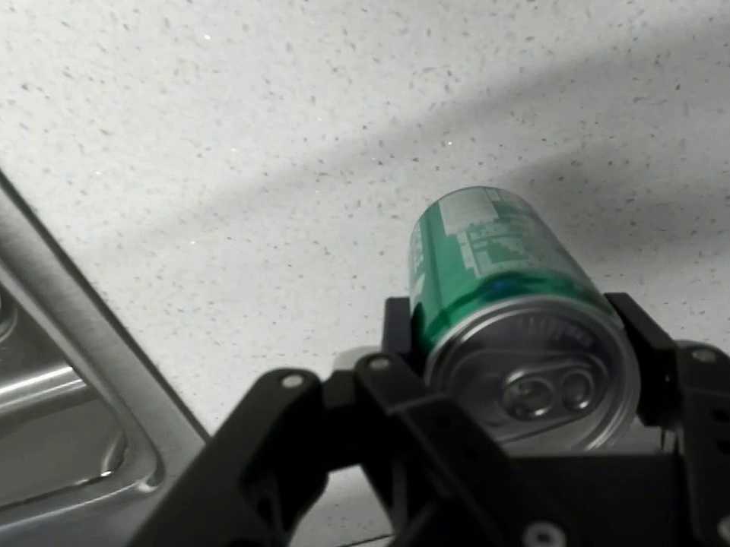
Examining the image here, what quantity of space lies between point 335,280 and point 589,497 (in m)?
0.237

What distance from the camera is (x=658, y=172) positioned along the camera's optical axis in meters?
0.270

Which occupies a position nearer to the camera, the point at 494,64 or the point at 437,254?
the point at 437,254

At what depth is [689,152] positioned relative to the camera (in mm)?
264

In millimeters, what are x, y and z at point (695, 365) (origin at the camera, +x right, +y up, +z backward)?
(70, -19, -113)

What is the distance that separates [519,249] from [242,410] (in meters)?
0.084

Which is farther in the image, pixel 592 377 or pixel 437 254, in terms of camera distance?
pixel 437 254

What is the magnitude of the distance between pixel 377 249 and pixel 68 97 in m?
0.163

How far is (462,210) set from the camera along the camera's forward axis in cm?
18.3

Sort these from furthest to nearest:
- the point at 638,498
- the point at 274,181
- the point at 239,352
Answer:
the point at 239,352 > the point at 274,181 > the point at 638,498

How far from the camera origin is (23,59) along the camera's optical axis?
0.259 m

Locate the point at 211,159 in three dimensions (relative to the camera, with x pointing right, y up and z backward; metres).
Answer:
(-0.075, 0.056, -0.279)

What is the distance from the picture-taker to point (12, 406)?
0.517 metres

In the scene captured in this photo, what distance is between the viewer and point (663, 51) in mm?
241

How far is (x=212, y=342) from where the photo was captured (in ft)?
1.111

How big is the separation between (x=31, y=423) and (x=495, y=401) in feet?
1.655

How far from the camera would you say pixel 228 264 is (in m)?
0.310
